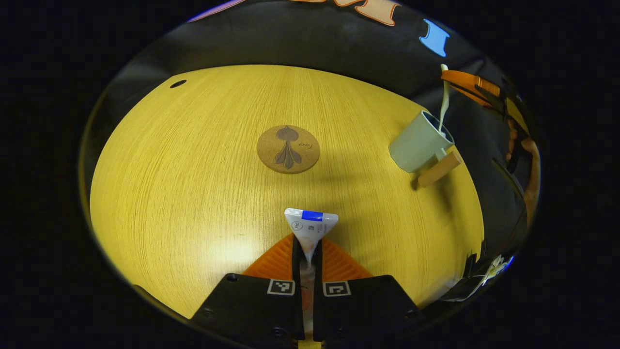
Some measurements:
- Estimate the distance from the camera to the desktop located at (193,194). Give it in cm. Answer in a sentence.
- The desktop located at (193,194) appears at a camera distance of 14.1 centimeters.
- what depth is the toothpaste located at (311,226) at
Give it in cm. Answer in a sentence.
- The estimated depth of the toothpaste located at (311,226) from the camera is 12.1 centimeters.
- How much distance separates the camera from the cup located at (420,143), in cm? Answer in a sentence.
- The distance from the camera to the cup located at (420,143) is 18.3 centimeters.
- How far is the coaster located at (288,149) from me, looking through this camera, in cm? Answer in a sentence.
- The distance from the camera to the coaster located at (288,149) is 19.9 centimeters.
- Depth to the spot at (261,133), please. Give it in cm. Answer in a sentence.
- The distance from the camera to the spot at (261,133) is 20.6 centimeters.
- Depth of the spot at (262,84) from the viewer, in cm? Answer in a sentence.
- The distance from the camera to the spot at (262,84) is 28.0 centimeters.
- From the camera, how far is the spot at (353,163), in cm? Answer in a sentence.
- The spot at (353,163) has a depth from the camera of 21.3 centimeters.
